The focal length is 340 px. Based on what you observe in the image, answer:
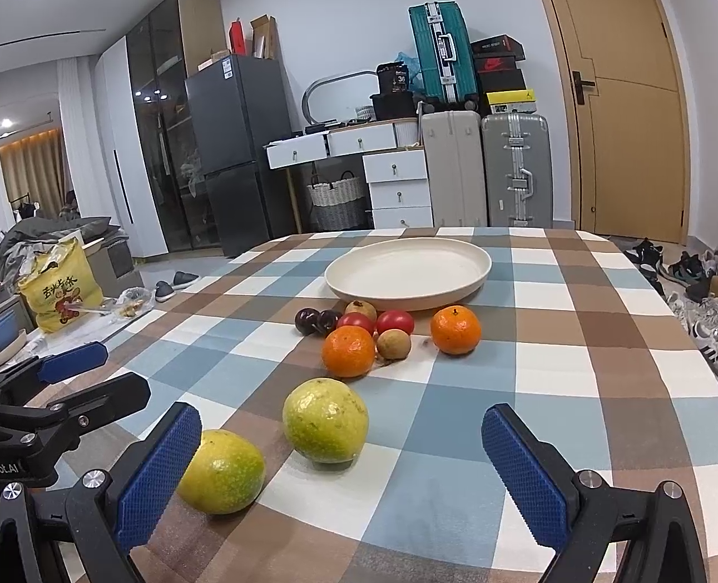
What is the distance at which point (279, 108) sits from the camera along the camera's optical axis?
7.171 feet

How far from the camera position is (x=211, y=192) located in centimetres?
236.6

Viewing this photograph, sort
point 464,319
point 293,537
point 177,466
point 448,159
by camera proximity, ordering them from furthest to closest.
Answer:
1. point 448,159
2. point 464,319
3. point 293,537
4. point 177,466

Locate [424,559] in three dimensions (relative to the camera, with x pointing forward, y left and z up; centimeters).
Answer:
(12.2, -3.3, -12.5)

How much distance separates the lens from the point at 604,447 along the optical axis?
0.153 m

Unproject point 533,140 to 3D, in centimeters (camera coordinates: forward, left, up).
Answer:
(143.2, -87.9, 76.3)

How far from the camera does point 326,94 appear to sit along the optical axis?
2117mm

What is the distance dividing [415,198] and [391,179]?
167 mm

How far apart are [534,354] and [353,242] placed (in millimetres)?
435

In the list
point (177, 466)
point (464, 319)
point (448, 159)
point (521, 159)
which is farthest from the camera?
point (448, 159)

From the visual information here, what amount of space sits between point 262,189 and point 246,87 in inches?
29.44

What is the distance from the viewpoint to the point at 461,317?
0.264 metres

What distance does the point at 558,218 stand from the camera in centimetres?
196.7

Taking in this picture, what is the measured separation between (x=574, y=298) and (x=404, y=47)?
2176 millimetres

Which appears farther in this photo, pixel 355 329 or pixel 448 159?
pixel 448 159

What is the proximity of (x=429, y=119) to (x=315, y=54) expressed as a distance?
1.124 metres

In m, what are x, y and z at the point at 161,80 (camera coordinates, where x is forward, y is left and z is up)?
(2.245, 1.721, 1.932)

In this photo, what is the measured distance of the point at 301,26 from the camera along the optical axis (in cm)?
193.8

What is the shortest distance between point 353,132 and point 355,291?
1.664 meters

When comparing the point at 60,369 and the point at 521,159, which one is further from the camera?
the point at 521,159

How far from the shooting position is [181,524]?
0.146 metres

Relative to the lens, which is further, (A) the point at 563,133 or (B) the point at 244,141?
(B) the point at 244,141

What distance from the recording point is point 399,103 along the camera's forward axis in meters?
1.704
